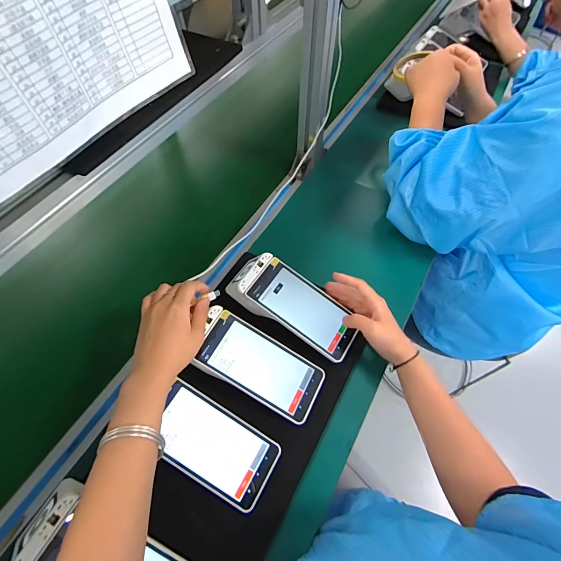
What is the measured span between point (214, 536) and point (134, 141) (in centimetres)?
51.5

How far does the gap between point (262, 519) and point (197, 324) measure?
9.56 inches

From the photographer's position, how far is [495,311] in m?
0.568

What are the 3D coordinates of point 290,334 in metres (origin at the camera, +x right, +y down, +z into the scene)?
(0.015, 0.079, 0.477)

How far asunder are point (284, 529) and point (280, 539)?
10 millimetres

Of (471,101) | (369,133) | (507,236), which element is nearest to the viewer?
(507,236)

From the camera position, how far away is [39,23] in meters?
0.218

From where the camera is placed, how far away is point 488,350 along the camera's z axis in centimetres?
64.8

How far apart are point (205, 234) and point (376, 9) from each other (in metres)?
1.959

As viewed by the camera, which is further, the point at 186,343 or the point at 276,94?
the point at 276,94

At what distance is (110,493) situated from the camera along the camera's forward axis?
27.8cm

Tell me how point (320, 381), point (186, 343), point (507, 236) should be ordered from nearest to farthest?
point (186, 343)
point (320, 381)
point (507, 236)

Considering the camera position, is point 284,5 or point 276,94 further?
point 276,94

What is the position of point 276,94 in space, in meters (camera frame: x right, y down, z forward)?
(-0.009, -0.460, 0.810)

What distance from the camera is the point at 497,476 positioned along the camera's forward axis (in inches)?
14.33

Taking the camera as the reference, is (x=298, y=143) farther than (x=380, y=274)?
Yes

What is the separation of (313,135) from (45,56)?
1.620 feet

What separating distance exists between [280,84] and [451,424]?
0.791 m

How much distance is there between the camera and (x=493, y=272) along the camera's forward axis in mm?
545

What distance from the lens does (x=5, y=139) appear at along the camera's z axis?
22.7 cm

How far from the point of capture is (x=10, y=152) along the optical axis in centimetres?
23.4

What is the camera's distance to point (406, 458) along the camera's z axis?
0.690 metres

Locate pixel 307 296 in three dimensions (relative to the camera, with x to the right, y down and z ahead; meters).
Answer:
(0.041, 0.024, 0.497)
